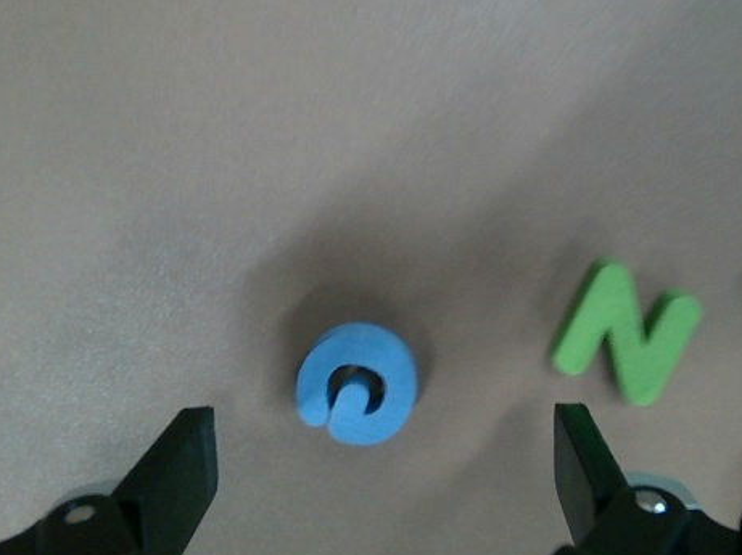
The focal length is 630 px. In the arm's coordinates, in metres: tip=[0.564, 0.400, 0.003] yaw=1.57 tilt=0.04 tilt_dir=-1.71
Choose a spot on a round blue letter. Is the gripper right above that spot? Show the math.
Round blue letter: pixel (358, 383)
Spot straight below the gripper: (385, 415)
Error right in the picture ≈ -0.007 m
Error up in the picture ≈ 0.009 m
Picture right, in the arm's axes = (cos(yaw), sin(yaw)) = (cos(1.57), sin(1.57)) = (0.001, 1.000)
Picture up, in the arm's axes = (-sin(yaw), cos(yaw)) = (-1.000, 0.001)
Move = error right × picture right + error up × picture up = -0.007 × (0.001, 1.000) + 0.009 × (-1.000, 0.001) = (-0.009, -0.007) m
New position = tip + move = (0.564, 0.400) + (-0.009, -0.007) = (0.555, 0.393) m
Distance to move = √((-0.009)² + (-0.007)²) = 0.011 m
Lined up (within 0.02 m)? 0.011 < 0.02, so yes
